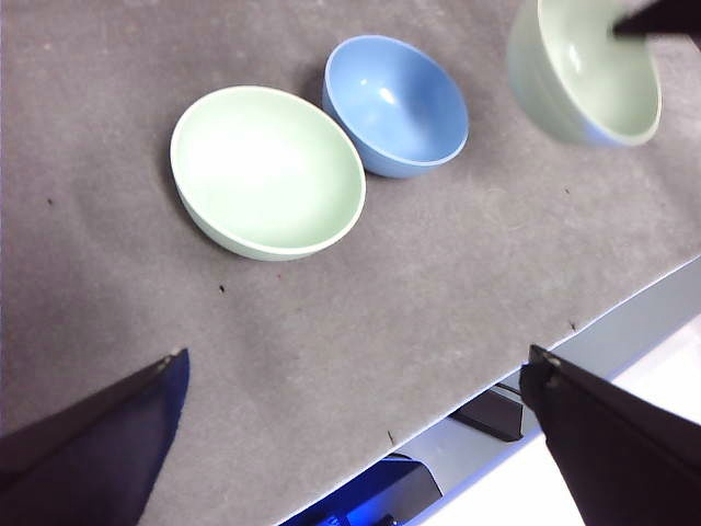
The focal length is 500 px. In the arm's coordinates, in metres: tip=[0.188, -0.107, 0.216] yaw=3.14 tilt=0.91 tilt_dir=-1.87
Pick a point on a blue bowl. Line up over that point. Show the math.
Blue bowl: pixel (398, 104)
Spot straight below the gripper: (237, 461)
Offset right in the picture ~ 0.114 m
Offset up in the picture ~ 0.324 m
Picture right, in the arm's axes = (cos(yaw), sin(yaw)) = (cos(3.14), sin(3.14)) = (-1.000, 0.002)
Picture up, in the arm's axes = (-sin(yaw), cos(yaw)) = (-0.002, -1.000)
Move = offset right * picture right + offset up * picture up = 0.114 * (-1.000, 0.002) + 0.324 * (-0.002, -1.000) = (-0.115, -0.324) m
New position = tip + move = (0.188, -0.107) + (-0.115, -0.324) = (0.073, -0.431) m
Distance to move = sqrt((-0.115)**2 + (-0.324)**2) = 0.344 m
Lined up to begin with (within 0.02 m)? 0.344 >= 0.02, so no
